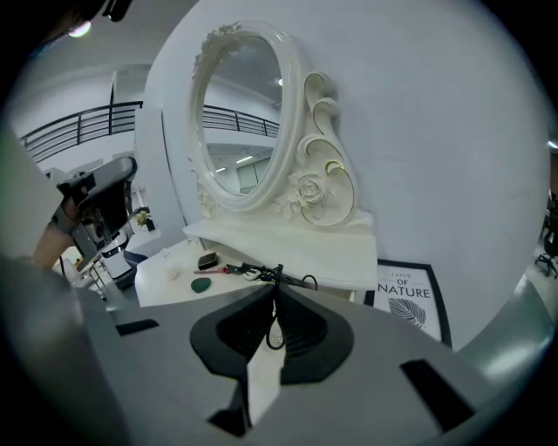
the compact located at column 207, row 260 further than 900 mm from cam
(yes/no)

No.

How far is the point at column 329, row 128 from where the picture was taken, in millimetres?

208 mm.

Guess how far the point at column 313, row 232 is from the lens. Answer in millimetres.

297 mm.

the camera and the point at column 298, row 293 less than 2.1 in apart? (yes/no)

No.

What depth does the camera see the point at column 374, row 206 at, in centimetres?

23.6 cm.

